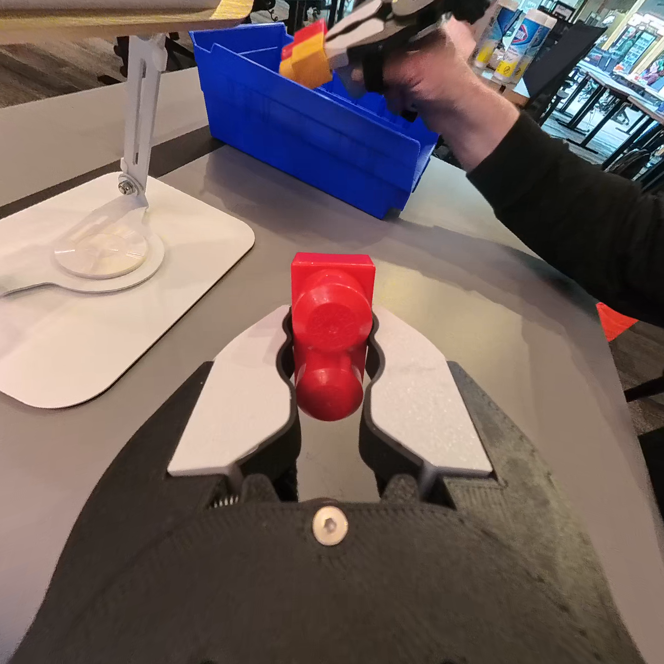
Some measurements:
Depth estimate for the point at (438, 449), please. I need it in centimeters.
Close to 6.6 cm.

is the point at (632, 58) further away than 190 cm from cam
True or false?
True.

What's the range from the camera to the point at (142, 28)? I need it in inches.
It's roughly 5.5 in from the lens.

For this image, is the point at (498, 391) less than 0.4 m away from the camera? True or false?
True.

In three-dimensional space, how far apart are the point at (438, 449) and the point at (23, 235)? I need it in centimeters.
About 33.1 cm, straight-line.

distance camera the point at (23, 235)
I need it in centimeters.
Its depth is about 22.3 cm.

